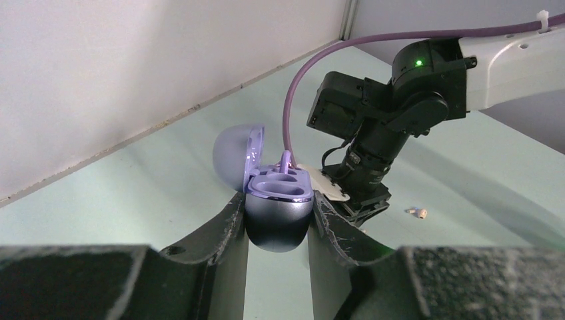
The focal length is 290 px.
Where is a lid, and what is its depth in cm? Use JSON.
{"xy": [238, 145], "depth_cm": 11.5}
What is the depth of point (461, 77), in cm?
25.2
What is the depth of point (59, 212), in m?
0.48
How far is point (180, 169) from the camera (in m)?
0.55
